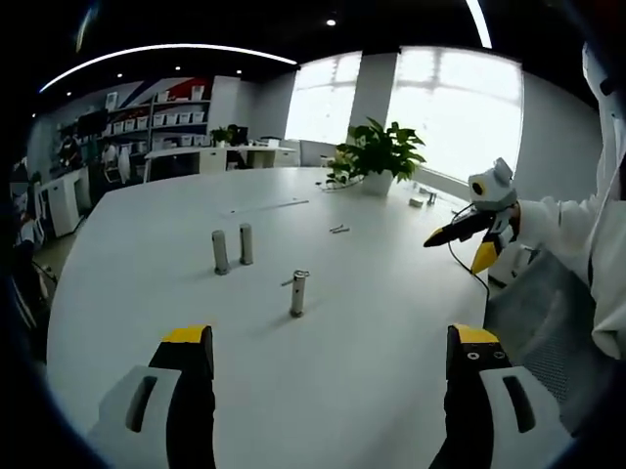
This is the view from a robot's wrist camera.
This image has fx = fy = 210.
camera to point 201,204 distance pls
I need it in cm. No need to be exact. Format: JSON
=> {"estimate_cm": 51}
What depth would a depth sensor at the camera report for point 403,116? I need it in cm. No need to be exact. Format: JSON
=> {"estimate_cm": 221}
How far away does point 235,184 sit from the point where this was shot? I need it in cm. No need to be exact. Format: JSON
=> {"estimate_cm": 75}
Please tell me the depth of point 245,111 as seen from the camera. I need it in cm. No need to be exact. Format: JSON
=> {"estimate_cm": 446}
